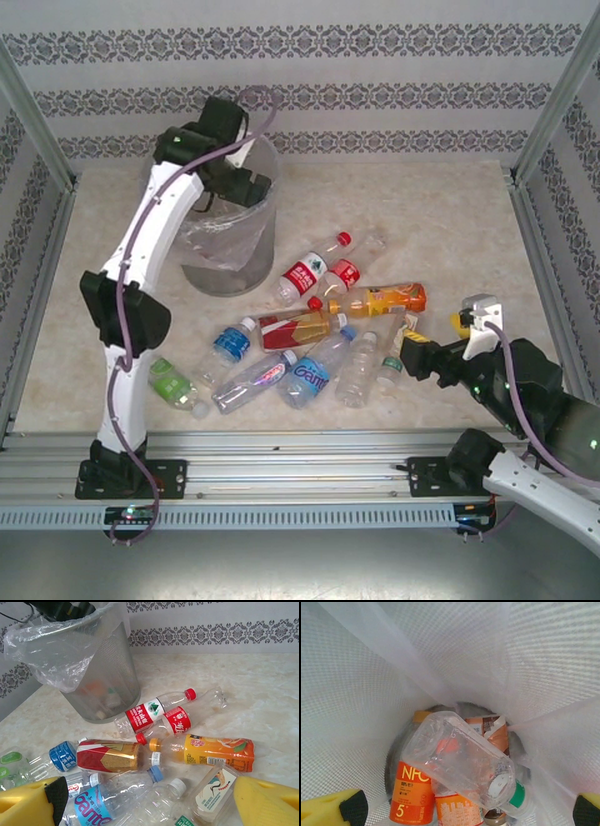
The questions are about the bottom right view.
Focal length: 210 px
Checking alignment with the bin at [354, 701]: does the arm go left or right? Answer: left
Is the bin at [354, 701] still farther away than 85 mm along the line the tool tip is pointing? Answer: yes
